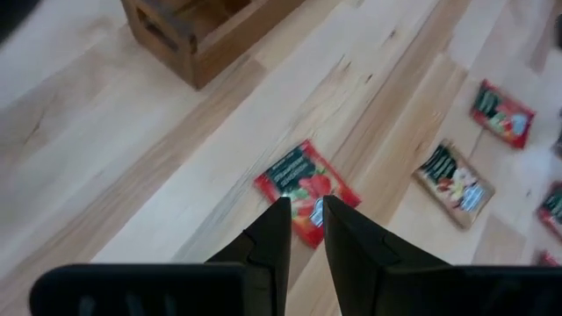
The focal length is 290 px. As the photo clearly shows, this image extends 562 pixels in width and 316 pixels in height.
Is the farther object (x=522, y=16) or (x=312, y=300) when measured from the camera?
(x=522, y=16)

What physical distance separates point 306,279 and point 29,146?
0.779 ft

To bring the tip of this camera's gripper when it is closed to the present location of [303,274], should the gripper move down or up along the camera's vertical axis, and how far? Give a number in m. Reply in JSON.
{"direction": "down", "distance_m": 0.073}

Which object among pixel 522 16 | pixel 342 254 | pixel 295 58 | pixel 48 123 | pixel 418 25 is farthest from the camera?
pixel 522 16

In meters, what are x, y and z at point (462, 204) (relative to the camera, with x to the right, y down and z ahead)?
(0.178, 0.044, 0.279)

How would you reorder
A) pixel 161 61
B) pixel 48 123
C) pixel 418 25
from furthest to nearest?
pixel 418 25
pixel 161 61
pixel 48 123

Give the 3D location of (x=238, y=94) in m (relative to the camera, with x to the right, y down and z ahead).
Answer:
(-0.042, -0.062, 0.267)

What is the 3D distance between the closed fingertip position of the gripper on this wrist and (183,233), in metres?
0.145

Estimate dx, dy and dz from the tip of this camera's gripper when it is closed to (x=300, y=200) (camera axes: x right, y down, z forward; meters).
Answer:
(0.005, 0.015, 0.135)

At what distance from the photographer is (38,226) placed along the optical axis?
0.656 ft

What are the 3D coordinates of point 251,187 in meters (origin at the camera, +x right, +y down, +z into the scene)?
(-0.026, 0.023, 0.243)

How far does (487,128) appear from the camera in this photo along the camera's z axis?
1.063 ft

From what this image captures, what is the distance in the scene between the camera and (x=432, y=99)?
31.9cm

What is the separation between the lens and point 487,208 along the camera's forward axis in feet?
0.951

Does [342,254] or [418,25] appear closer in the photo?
[342,254]

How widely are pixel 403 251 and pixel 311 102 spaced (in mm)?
232

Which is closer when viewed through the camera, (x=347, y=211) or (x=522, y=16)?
(x=347, y=211)

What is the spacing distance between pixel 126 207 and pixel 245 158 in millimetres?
101

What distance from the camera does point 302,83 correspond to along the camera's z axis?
0.287m

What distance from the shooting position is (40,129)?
0.220m

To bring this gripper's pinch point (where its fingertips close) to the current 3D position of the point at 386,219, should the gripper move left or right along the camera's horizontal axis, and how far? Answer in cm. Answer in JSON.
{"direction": "right", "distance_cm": 8.6}

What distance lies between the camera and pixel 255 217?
0.774 feet

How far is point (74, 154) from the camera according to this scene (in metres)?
0.219

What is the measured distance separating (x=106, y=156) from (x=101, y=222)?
5.2 centimetres

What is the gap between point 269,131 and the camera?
10.33 inches

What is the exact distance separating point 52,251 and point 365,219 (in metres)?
0.223

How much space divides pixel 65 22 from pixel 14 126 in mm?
104
